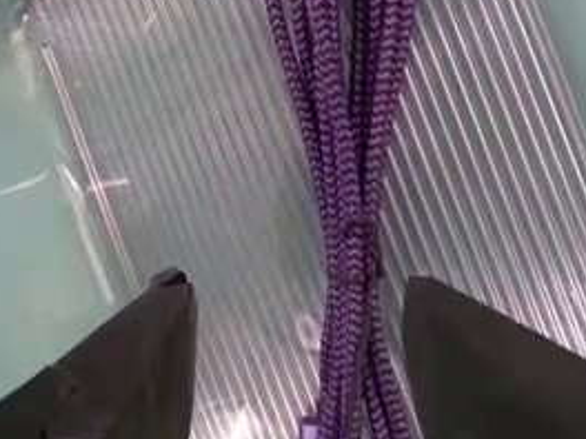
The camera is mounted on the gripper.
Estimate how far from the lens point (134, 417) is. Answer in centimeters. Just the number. 6.6
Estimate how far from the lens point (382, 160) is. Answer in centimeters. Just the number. 16.4
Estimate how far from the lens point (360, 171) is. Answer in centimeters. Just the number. 16.5
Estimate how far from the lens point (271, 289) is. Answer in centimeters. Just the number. 18.5
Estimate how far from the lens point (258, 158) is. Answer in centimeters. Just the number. 18.1
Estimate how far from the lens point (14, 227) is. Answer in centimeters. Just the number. 20.2
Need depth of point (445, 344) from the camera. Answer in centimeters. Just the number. 9.1
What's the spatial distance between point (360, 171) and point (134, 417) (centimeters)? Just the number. 10.8
